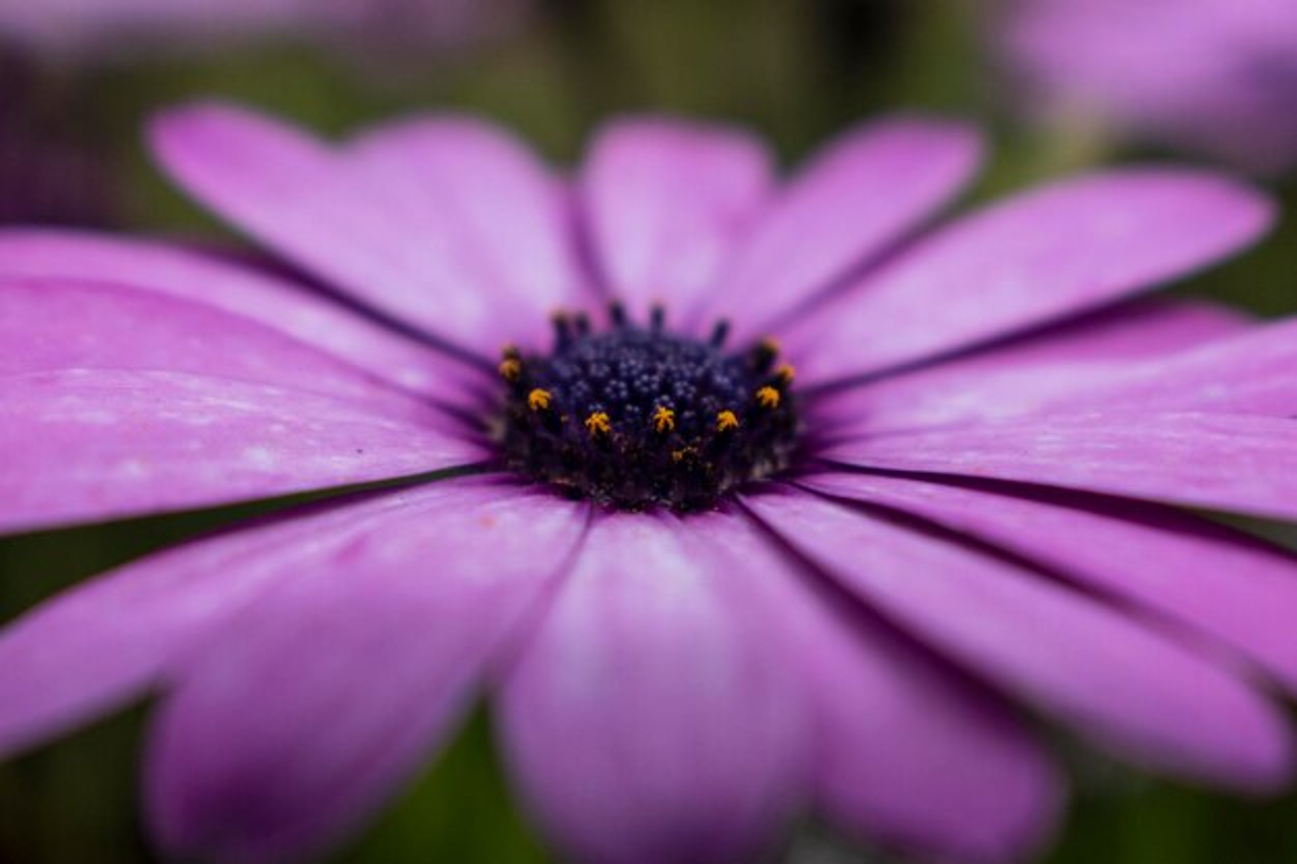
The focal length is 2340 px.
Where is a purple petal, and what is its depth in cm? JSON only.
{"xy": [1047, 645], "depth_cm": 9.4}
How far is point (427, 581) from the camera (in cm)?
9.9
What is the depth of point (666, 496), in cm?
12.5
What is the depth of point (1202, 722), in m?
0.090
